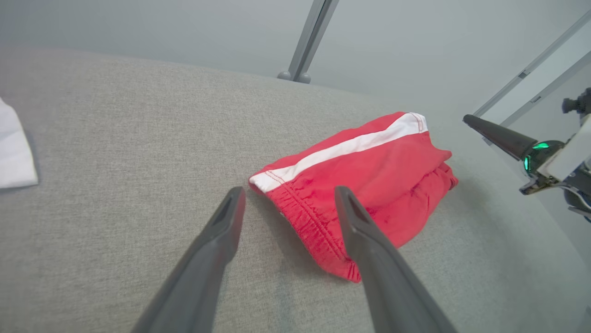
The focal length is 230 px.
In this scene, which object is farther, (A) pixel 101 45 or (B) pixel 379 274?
(A) pixel 101 45

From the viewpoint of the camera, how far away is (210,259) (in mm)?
69

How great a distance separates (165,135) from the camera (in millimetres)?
209

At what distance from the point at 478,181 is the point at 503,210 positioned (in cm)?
6.2

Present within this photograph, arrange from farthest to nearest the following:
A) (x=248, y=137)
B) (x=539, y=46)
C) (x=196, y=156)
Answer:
(x=539, y=46), (x=248, y=137), (x=196, y=156)

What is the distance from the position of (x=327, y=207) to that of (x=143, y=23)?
56.8cm

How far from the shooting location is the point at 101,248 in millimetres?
141

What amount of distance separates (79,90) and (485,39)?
111.7 centimetres

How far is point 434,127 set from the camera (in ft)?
1.58

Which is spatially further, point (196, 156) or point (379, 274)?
point (196, 156)

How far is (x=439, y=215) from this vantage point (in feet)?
0.94

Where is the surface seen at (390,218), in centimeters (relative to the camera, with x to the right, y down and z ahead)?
(8.5, 3.8, 20.3)

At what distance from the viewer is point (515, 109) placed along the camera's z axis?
3.240 feet

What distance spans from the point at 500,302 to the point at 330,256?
25.6cm

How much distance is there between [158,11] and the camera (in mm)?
452

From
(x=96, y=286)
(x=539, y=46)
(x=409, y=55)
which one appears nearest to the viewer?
(x=96, y=286)

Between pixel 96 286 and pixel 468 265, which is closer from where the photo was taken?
pixel 96 286

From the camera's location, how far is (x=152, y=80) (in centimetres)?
25.8

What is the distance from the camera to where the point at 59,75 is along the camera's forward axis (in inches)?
8.44

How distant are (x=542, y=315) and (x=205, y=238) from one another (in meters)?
0.43

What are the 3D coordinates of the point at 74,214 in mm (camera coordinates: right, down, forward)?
(-149, 25, 145)

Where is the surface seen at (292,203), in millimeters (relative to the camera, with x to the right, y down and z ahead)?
(-3, 20, 169)

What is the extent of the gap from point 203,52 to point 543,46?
130.5 centimetres
